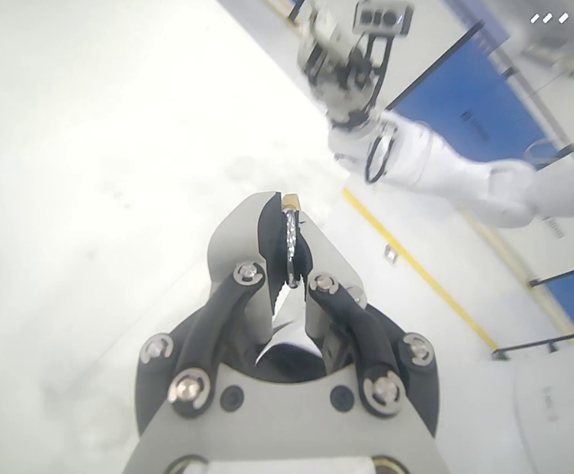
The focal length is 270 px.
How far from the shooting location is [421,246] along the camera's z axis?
208.7 centimetres

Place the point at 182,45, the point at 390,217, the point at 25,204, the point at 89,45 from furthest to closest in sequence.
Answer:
the point at 390,217, the point at 182,45, the point at 89,45, the point at 25,204

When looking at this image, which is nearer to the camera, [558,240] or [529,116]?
[529,116]

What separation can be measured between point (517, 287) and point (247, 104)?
374.0cm

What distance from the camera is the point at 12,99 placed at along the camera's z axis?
263 mm

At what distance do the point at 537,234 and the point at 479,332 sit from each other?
1.91 metres

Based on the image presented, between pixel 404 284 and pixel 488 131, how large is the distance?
198.1 centimetres

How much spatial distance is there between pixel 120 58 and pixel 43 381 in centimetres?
42.2

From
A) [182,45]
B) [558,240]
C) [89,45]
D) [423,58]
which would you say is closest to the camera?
[89,45]

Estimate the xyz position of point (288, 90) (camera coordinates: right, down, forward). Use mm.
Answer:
(2, -367, 634)

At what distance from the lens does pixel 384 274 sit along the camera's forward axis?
1.66 metres

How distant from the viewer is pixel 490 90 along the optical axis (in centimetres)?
225.2

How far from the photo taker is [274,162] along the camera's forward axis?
0.48m

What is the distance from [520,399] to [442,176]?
0.30m

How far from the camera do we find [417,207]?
2.38 m

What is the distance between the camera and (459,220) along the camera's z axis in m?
2.83

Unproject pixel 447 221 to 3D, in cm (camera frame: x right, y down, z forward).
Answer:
(163.4, -15.4, 262.5)

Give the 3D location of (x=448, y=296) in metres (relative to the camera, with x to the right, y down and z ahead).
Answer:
(1.222, 0.450, 1.981)

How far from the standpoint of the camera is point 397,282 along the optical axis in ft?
5.59

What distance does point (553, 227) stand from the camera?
2.80 m

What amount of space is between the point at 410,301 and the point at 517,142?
212.6 centimetres

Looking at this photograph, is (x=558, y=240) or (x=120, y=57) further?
(x=558, y=240)

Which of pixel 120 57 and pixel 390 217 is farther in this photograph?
pixel 390 217
